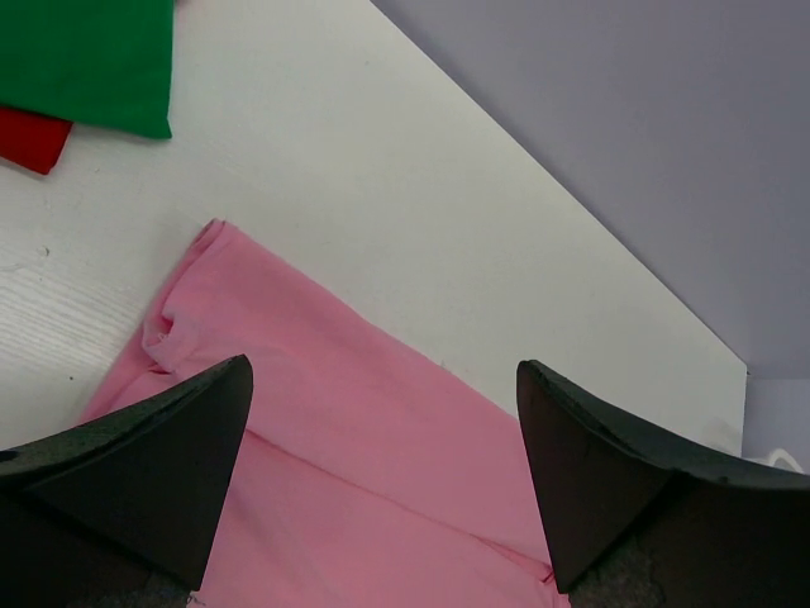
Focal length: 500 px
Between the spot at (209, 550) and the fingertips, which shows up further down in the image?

the spot at (209, 550)

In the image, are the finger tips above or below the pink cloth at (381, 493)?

above

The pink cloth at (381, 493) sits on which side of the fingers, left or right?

left

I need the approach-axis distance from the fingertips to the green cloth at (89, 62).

~17.9cm

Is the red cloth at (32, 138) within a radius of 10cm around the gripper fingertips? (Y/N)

N

